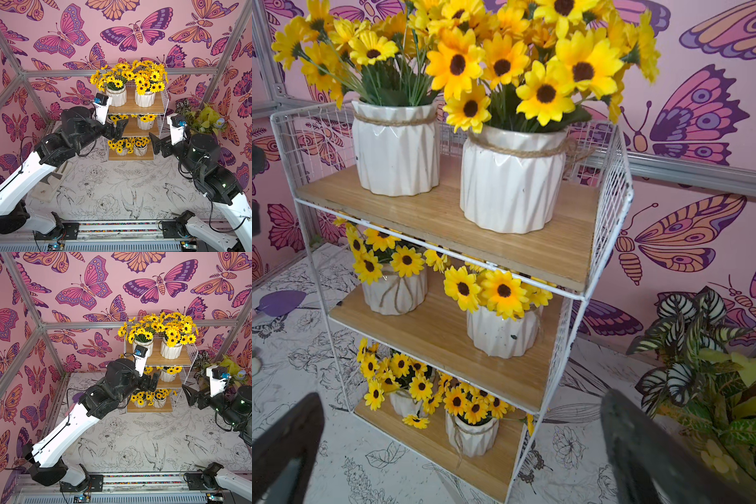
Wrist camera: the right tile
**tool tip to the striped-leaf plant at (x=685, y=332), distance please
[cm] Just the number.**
41.2

